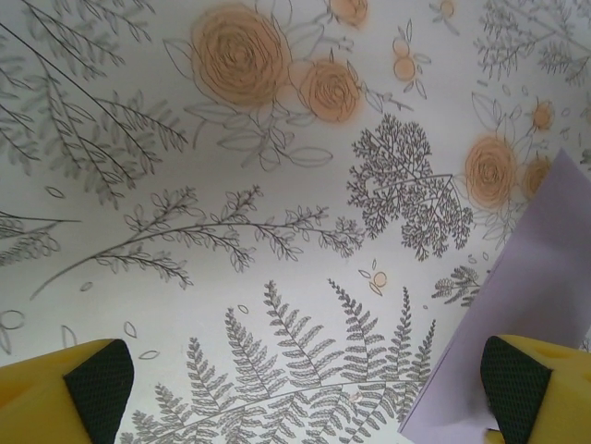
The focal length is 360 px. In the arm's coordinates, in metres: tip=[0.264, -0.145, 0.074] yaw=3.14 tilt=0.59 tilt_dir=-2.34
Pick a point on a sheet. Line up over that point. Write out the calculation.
Sheet: pixel (273, 193)
Going straight down, the gripper lands at: (243, 301)
Gap right in the image ≈ 0.014 m
Gap up in the image ≈ 0.045 m
Image right, in the arm's axes = (cos(yaw), sin(yaw)) = (cos(3.14), sin(3.14)) = (-1.000, 0.002)
Image up, in the arm's axes = (-sin(yaw), cos(yaw)) = (-0.002, -1.000)
Move = gap right * image right + gap up * image up = 0.014 * (-1.000, 0.002) + 0.045 * (-0.002, -1.000) = (-0.014, -0.045) m
Target = tip + move = (0.264, -0.145) + (-0.014, -0.045) = (0.250, -0.190) m
Distance to move = sqrt((-0.014)^2 + (-0.045)^2) = 0.047 m
Already lined up (within 0.02 m)? 0.047 >= 0.02, so no
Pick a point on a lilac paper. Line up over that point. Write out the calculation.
Lilac paper: pixel (536, 289)
Going straight down, the gripper lands at: (243, 301)
Gap right in the image ≈ 0.186 m
Gap up in the image ≈ -0.014 m (measured parallel to the ground, though from here the point appears above the landing spot)
Image right, in the arm's axes = (cos(yaw), sin(yaw)) = (cos(3.14), sin(3.14)) = (-1.000, 0.002)
Image up, in the arm's axes = (-sin(yaw), cos(yaw)) = (-0.002, -1.000)
Move = gap right * image right + gap up * image up = 0.186 * (-1.000, 0.002) + (-0.014) * (-0.002, -1.000) = (-0.186, 0.014) m
Target = tip + move = (0.264, -0.145) + (-0.186, 0.014) = (0.078, -0.131) m
Distance to move = sqrt((-0.186)^2 + 0.014^2) = 0.187 m
Already lined up (within 0.02 m)? 0.187 >= 0.02, so no
